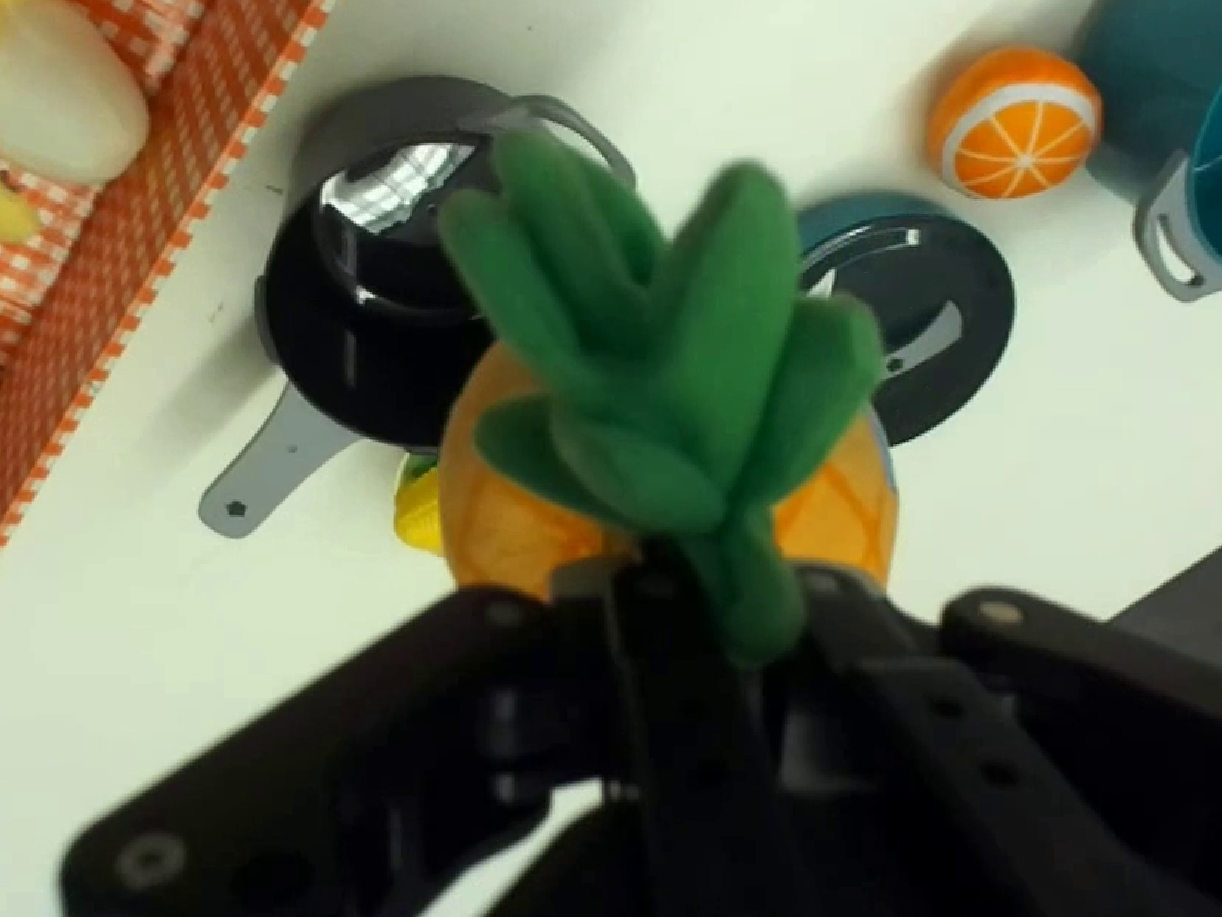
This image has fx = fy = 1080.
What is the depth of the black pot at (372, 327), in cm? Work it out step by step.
Actual size ≈ 18.8 cm
Edge pixels: (203, 519), (512, 96)
Apparent size = √((512 − 203)² + (519 − 96)²) = 524 px
Depth = focal length × actual size ÷ apparent size = 1080 × 18.8 ÷ 524 = 38.7 cm
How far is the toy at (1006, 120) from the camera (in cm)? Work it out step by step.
Actual size ≈ 5.5 cm
Edge pixels: (961, 75), (1065, 179)
Apparent size = √((1065 − 961)² + (179 − 75)²) = 147 px
Depth = focal length × actual size ÷ apparent size = 1080 × 5.5 ÷ 147 = 40.4 cm
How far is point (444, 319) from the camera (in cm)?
40.1
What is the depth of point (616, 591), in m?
0.128
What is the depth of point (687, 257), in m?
0.140
